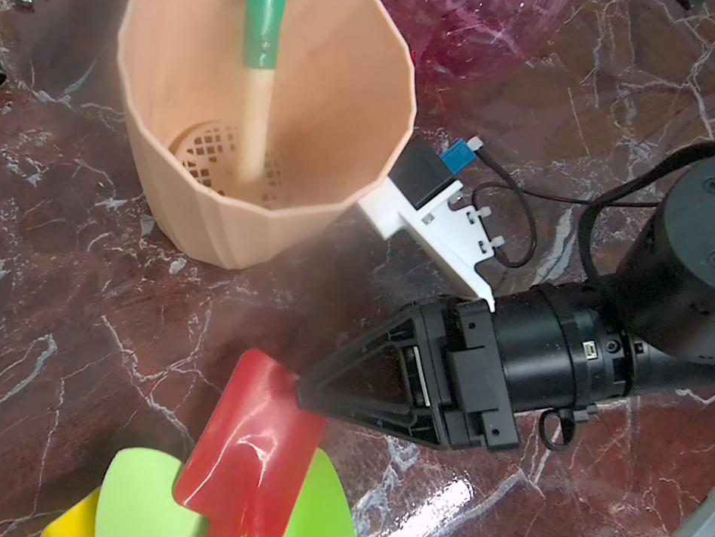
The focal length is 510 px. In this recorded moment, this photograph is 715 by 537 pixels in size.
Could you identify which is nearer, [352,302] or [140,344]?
[140,344]

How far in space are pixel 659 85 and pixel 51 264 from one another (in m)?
0.530

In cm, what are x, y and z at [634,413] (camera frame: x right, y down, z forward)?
(18.6, 9.7, 41.9)

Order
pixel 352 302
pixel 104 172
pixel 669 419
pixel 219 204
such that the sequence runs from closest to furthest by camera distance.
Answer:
pixel 219 204, pixel 104 172, pixel 352 302, pixel 669 419

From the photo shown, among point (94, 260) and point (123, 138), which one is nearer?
point (94, 260)

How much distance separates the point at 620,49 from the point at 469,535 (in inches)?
16.37

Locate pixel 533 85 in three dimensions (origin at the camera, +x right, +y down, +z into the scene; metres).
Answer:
(0.135, -0.140, 0.475)

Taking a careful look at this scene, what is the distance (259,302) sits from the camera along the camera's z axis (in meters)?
0.322

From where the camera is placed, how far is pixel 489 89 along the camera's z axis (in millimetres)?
455

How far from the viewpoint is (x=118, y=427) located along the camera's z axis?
10.44 inches

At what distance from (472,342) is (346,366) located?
0.067 m

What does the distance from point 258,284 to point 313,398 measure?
0.081 meters

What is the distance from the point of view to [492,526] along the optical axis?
0.348 meters

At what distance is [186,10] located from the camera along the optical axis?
0.252m

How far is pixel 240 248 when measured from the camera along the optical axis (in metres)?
0.258

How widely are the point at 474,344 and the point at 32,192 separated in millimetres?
263

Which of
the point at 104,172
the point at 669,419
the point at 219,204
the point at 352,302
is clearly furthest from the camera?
the point at 669,419

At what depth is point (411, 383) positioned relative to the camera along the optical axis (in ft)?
0.891

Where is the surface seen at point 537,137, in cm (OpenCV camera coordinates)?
(13.4, -9.7, 46.1)

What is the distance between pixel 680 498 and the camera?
0.414 metres

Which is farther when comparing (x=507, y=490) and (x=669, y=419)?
(x=669, y=419)

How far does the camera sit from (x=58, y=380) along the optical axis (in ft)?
0.844

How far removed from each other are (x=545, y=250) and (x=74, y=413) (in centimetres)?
35.0
